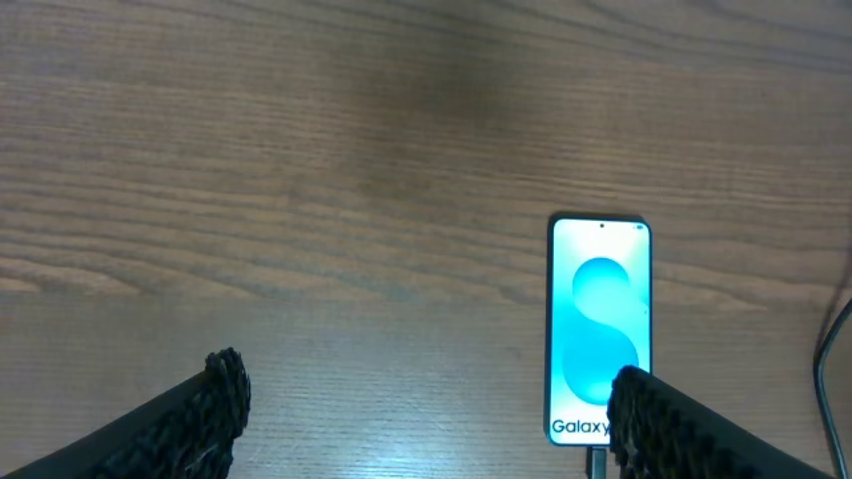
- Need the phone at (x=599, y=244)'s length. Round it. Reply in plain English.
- Along its longest axis, the phone at (x=599, y=244) measures 16 cm.
